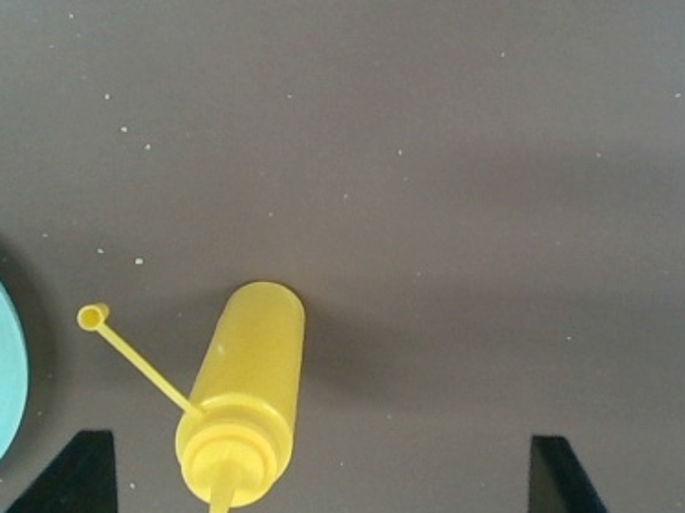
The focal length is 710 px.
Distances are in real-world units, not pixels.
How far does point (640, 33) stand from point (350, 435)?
0.960ft

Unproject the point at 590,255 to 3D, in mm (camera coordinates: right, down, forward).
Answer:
(147, -1, 413)

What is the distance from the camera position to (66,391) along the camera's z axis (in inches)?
17.60

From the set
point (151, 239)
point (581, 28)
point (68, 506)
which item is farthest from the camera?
point (151, 239)

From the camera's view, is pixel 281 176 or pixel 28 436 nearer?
pixel 281 176

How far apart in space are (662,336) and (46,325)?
1.216ft

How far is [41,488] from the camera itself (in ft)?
0.429

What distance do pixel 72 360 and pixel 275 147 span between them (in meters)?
0.180

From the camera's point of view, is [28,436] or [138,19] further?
[28,436]

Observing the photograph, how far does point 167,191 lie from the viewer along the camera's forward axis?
40.8 centimetres

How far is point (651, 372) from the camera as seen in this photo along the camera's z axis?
1.427ft

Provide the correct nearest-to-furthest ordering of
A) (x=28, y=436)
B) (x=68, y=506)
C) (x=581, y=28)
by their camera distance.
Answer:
(x=68, y=506), (x=581, y=28), (x=28, y=436)

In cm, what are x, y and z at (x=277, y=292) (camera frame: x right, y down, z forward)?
(-3.7, 2.0, 41.0)

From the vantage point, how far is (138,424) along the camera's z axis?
1.486 feet

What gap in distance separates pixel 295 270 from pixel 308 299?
0.064ft

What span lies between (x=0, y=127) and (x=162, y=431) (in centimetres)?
20.4

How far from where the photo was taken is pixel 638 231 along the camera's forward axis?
40.9cm

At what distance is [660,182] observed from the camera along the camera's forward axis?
40.0 centimetres

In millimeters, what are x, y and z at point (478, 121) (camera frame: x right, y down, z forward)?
(77, -76, 392)

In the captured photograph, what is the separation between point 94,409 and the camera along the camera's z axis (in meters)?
0.450

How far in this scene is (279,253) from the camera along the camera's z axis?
0.418m

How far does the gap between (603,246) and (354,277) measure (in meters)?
0.148
